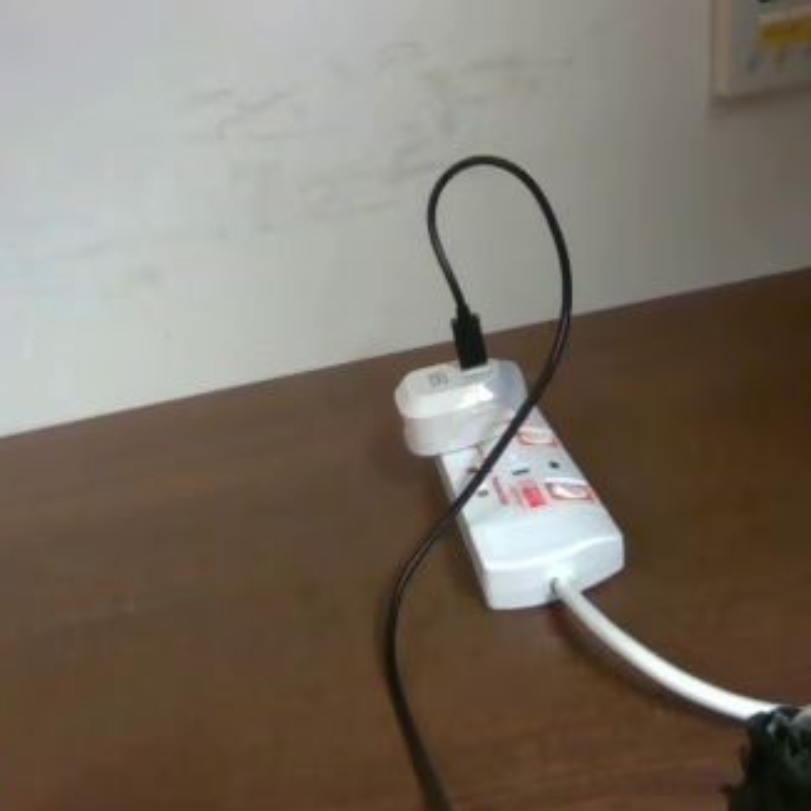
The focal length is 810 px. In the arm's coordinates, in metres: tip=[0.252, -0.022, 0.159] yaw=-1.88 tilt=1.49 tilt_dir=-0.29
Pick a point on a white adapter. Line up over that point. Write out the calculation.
White adapter: at (446, 396)
Going straight down, the gripper lands: below the picture
Gap right in the picture: about 0.018 m
Gap up in the picture: about 0.316 m
Picture right, in the arm's axes = (cos(yaw), sin(yaw)) = (cos(-1.88), sin(-1.88)) = (-0.304, -0.953)
Picture up, in the arm's axes = (-sin(yaw), cos(yaw)) = (0.953, -0.304)
Move = gap right * picture right + gap up * picture up = 0.018 * (-0.304, -0.953) + 0.316 * (0.953, -0.304) = (0.296, -0.113) m
Target = tip + move = (0.252, -0.022) + (0.296, -0.113) = (0.548, -0.135) m
Distance to move = sqrt(0.296^2 + (-0.113)^2) = 0.317 m
Lined up already (within 0.02 m)? 0.317 >= 0.02, so no
